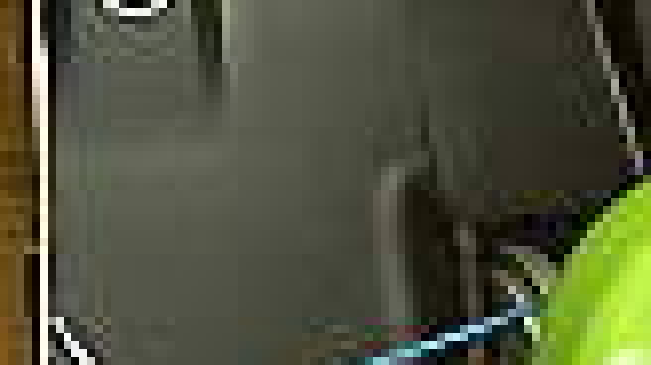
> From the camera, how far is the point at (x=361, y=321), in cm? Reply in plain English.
The camera is separated from the point at (x=361, y=321) by 42.9 cm.
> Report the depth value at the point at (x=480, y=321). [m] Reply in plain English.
The camera sees the point at (x=480, y=321) at a depth of 0.400 m.
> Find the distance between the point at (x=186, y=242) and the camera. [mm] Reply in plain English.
Measured from the camera, the point at (x=186, y=242) is 424 mm away.
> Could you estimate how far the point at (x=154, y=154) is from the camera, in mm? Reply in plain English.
The camera sees the point at (x=154, y=154) at a depth of 427 mm.
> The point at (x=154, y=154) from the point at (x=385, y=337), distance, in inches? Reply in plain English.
The distance from the point at (x=154, y=154) to the point at (x=385, y=337) is 6.7 in.
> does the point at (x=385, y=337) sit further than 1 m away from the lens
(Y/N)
N
